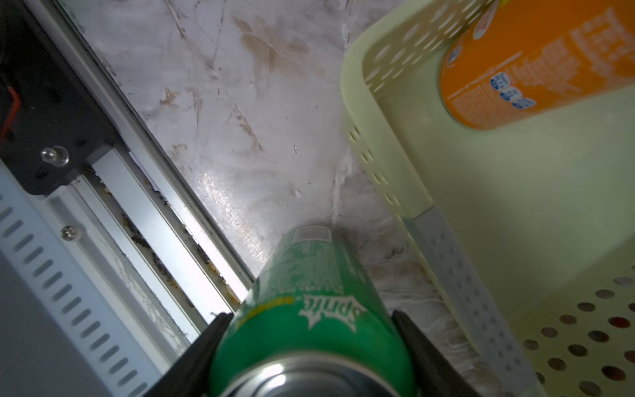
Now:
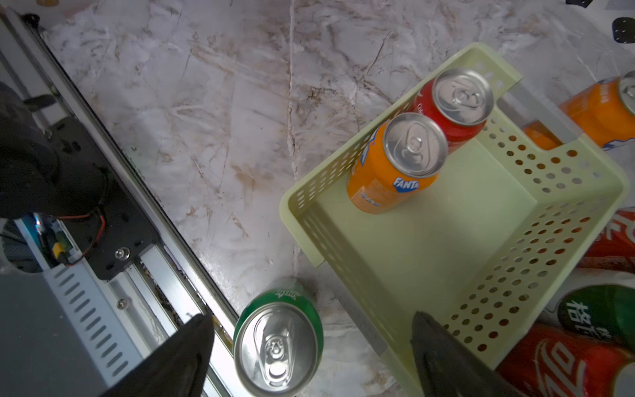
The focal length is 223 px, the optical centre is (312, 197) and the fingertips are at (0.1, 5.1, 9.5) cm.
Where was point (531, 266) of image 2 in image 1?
out of view
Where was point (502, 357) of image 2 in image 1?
out of view
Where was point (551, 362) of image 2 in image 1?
out of view
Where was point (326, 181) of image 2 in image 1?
[414, 55]
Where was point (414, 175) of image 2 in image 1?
out of view
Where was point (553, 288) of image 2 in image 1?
out of view
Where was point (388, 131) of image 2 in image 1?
out of view
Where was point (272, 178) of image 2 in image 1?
[306, 50]
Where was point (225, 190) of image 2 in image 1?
[223, 64]
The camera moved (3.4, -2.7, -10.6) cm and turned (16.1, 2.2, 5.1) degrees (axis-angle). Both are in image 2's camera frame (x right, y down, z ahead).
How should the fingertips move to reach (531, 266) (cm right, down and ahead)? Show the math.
Match in image 1: out of view, so can't triangulate
Depth ≈ 22.3 cm
Right of the camera ≈ 21.9 cm
Down from the camera ≈ 6.4 cm
From the fingertips = (right, down, depth) - fingertips = (21.9, 6.4, 22.3) - (0.1, 5.1, 9.5) = (21.8, 1.3, 12.8) cm
Between the fingers? no
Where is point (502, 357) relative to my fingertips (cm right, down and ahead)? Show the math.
Match in image 1: out of view, so can't triangulate
Depth ≈ 17.9 cm
Right of the camera ≈ 15.3 cm
Down from the camera ≈ 12.0 cm
From the fingertips = (right, down, depth) - fingertips = (15.3, 12.0, 17.9) - (0.1, 5.1, 9.5) = (15.2, 6.9, 8.4) cm
Between the fingers? no
